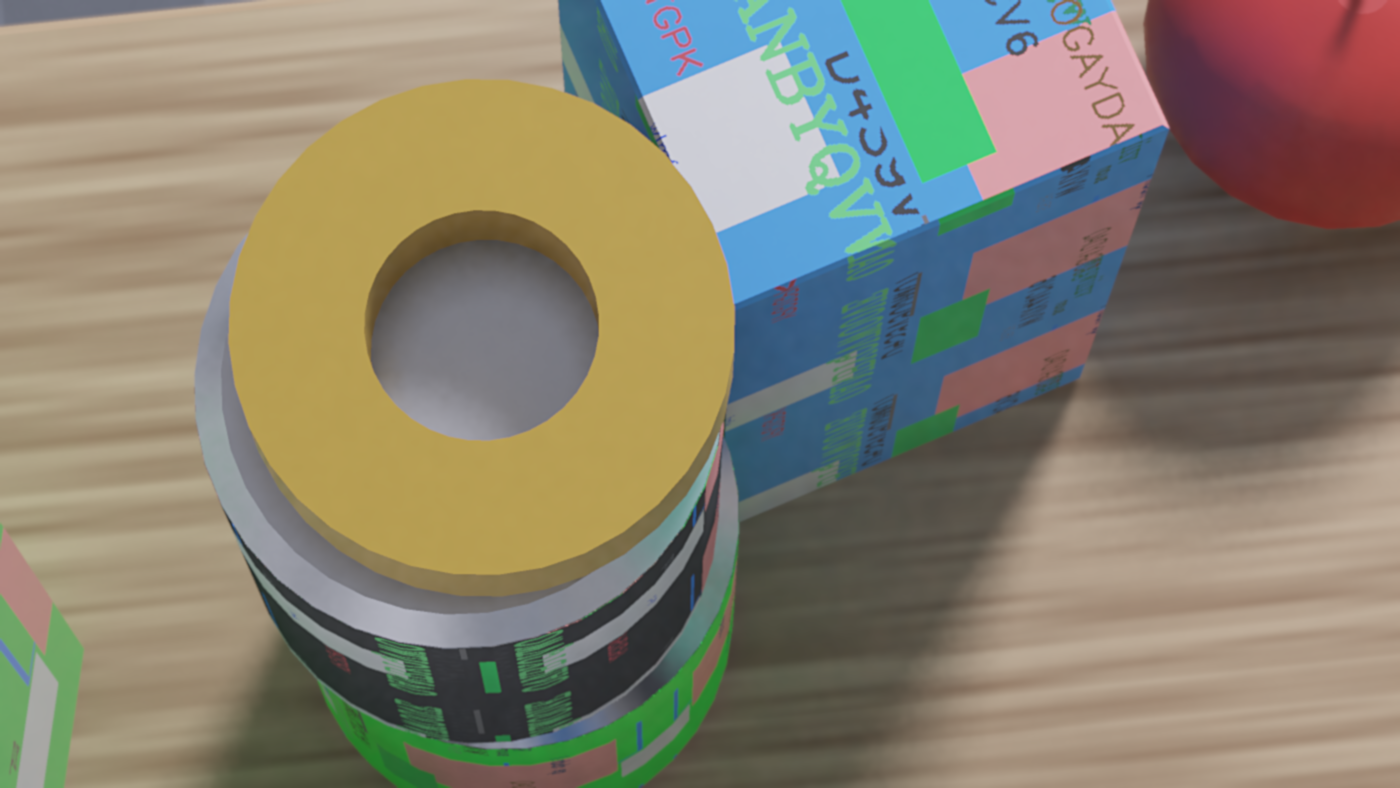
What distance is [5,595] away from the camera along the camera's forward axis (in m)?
0.92

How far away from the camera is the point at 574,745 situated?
36.87 inches

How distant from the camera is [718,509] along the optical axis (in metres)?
0.91

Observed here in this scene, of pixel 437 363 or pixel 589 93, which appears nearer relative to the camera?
pixel 437 363

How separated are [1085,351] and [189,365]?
0.16 meters

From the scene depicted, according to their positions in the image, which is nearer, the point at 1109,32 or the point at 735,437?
the point at 1109,32

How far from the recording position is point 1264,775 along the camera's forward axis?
103.5 cm

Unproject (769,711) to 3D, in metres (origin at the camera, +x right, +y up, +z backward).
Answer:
(0.012, -0.056, -1.036)

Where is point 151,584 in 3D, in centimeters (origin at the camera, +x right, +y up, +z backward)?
(-9.6, -3.3, -104.0)

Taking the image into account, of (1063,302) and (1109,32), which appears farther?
(1063,302)

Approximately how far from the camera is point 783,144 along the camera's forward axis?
0.86 meters

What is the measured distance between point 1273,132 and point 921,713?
121mm

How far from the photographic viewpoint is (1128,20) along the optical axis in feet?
3.48

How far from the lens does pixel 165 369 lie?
104.7 centimetres

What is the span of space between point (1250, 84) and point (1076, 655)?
108 millimetres

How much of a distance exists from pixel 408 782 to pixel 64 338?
0.11m

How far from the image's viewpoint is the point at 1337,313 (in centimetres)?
105.0

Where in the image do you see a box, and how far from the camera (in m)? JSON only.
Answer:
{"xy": [886, 202], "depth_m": 0.857}
